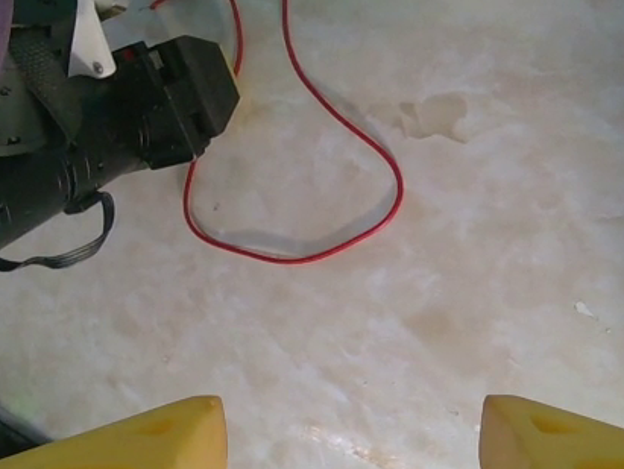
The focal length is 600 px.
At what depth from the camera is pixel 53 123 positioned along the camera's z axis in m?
0.242

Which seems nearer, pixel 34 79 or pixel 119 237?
pixel 34 79

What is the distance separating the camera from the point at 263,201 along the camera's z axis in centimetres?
38.1

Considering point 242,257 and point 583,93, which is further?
point 242,257

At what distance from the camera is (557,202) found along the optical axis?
0.293 m

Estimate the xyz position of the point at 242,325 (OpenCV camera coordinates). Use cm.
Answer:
(-4.3, 5.6, 38.1)

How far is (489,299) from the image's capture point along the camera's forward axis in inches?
12.08

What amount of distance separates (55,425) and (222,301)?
174 mm

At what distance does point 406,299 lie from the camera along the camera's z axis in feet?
1.079

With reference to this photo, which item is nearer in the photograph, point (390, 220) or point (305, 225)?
point (390, 220)

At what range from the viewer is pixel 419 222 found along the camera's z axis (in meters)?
0.329

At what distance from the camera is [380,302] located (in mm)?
336

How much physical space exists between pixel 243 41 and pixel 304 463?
0.882 feet

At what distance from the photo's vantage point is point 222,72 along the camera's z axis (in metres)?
0.357

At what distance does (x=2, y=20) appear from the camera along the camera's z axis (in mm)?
191

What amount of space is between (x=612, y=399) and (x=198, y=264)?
257 millimetres

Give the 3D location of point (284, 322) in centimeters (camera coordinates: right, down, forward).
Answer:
(-1.6, 5.3, 36.5)

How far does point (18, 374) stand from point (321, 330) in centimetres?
26.7

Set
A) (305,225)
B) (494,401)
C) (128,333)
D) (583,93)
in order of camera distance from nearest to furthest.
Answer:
(494,401)
(583,93)
(305,225)
(128,333)

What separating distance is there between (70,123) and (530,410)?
221 millimetres

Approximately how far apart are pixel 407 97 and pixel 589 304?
0.486 feet

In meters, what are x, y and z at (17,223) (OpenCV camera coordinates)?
(-0.122, -0.005, 0.254)

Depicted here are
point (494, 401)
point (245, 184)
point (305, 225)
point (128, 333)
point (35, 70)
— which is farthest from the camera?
point (128, 333)
